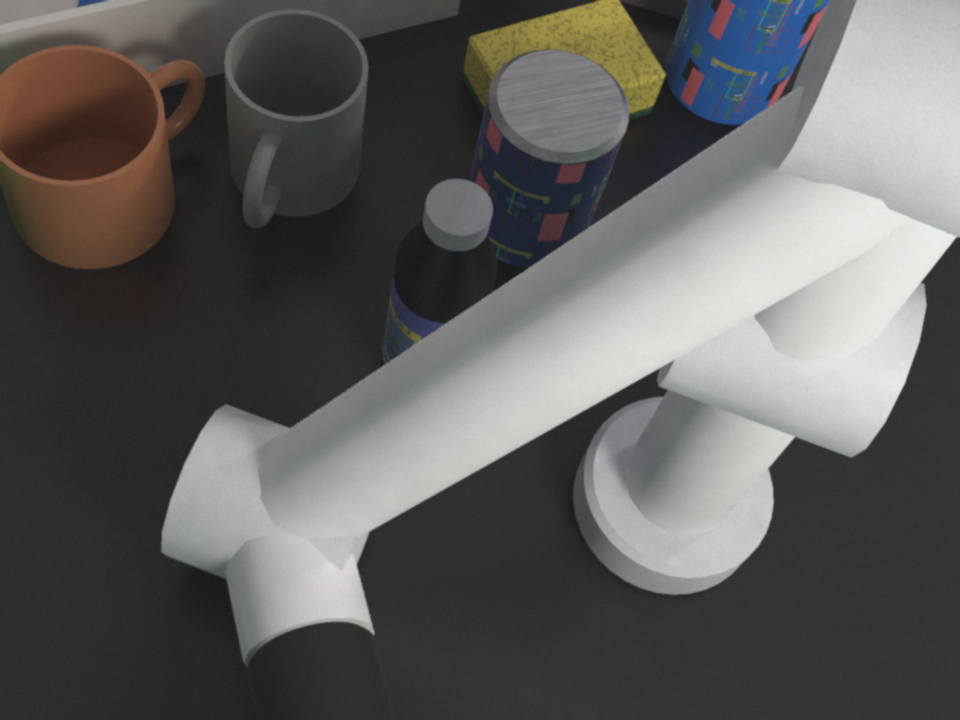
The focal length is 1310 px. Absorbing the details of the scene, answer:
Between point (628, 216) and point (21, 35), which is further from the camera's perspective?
point (21, 35)

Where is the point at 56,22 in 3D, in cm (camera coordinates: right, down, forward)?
(-22.6, -18.0, 69.9)

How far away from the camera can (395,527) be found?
26.46 inches

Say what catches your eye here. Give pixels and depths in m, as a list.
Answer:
- mug [297,84]: 0.758 m
- can [546,150]: 0.659 m

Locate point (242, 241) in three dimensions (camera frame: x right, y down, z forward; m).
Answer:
(-0.134, -0.067, 0.738)

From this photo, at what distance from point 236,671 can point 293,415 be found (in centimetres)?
13.8

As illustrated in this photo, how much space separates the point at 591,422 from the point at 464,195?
18.2 centimetres

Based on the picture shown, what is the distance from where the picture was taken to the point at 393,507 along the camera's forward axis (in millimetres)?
557

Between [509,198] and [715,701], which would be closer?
[715,701]

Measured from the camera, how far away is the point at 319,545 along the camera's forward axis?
576 millimetres

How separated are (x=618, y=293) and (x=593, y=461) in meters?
0.222

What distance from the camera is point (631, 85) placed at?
782 millimetres

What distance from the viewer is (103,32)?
720mm

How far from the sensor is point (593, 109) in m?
0.675

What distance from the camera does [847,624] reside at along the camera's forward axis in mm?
681

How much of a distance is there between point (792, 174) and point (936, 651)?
0.369m

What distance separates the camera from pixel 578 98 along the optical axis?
0.677m

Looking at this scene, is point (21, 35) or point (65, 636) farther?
point (21, 35)
